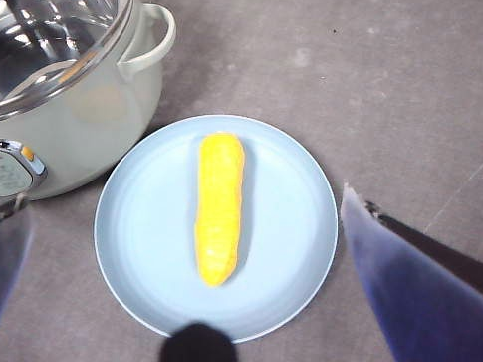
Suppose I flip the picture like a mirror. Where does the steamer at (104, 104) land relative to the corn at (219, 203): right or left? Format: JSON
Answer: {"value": "right"}
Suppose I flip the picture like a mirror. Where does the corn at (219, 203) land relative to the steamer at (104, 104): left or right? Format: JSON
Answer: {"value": "left"}
